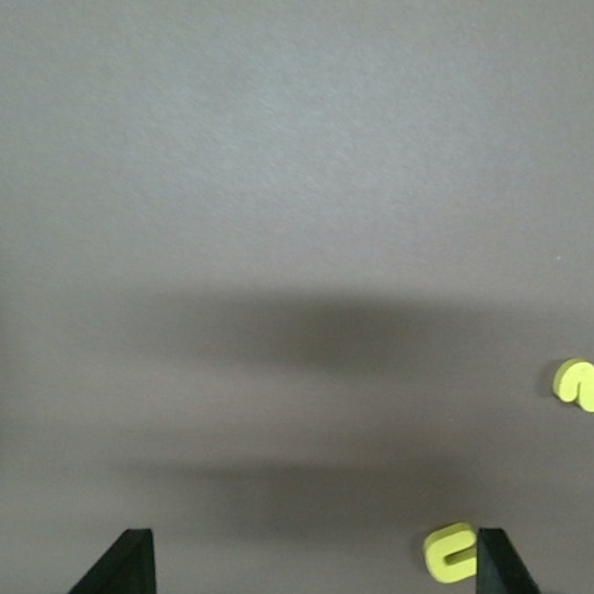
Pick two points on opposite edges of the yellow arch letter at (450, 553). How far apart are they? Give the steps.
True span ≈ 2.7 cm
Opposite edges: (450, 525), (450, 583)
Span in the image = 583 − 525 = 58 px
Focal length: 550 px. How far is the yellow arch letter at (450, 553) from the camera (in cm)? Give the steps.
Depth = focal length × true span / span in the image = 550 × 2.7 / 58 = 25.6 cm
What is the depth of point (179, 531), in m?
0.24
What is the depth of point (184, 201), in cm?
21.7
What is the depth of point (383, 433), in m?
0.24
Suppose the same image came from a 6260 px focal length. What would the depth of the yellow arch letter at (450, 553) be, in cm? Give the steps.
Depth = focal length × true span / span in the image = 6260 × 2.7 / 58 = 291.4 cm
